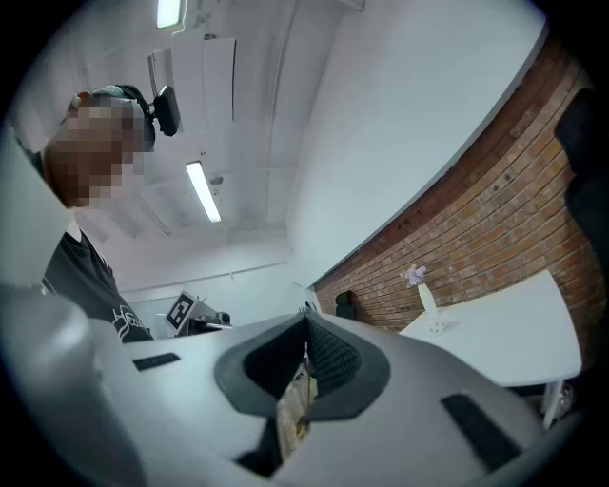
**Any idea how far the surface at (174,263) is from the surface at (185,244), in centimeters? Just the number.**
52.9

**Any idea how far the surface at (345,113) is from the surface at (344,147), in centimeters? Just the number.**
32.5

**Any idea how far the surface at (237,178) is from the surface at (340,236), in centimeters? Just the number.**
190.9

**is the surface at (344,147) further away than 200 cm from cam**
No

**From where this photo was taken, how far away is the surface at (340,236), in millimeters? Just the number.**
1497

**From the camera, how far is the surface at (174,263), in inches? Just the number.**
104.0

